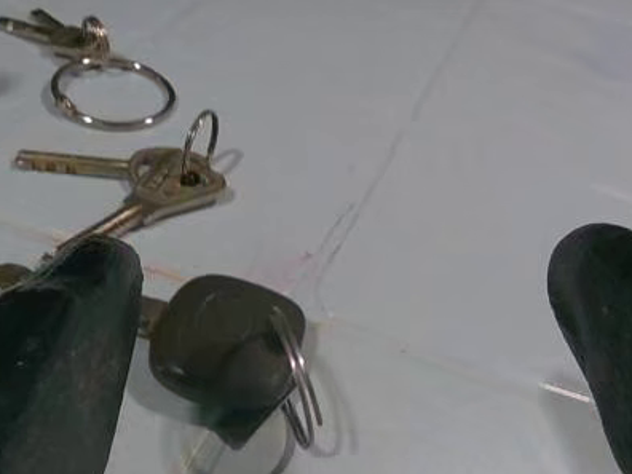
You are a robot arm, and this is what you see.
Which is farther from the spot the photo was taken from, the black-headed key at pixel [221, 339] or pixel [201, 94]?
A. the black-headed key at pixel [221, 339]
B. pixel [201, 94]
=> B
What's the z-distance of pixel [213, 407] from the camera?
A. 41 centimeters
B. 71 centimeters
C. 14 centimeters
D. 24 centimeters
=> C
Compare pixel [27, 163] with pixel [262, 463]: which one is closer to the camera?
A. pixel [27, 163]
B. pixel [262, 463]
=> B
what depth is pixel [93, 264] at
A. 4 centimeters
B. 6 centimeters
C. 9 centimeters
=> C
From the camera, how far is pixel [602, 264]?
A. 9 centimeters
B. 4 centimeters
=> A
I want to know how far pixel [289, 383] is from the camera.
A. 24 centimeters
B. 39 centimeters
C. 15 centimeters
=> C
